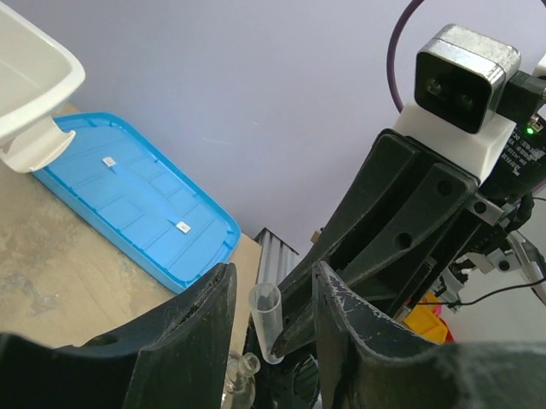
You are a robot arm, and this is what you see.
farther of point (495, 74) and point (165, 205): point (165, 205)
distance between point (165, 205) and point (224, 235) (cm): 11.9
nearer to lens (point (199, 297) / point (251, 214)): point (199, 297)
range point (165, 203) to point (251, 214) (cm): 20.9
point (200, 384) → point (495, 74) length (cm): 16.7
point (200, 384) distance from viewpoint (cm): 8.6
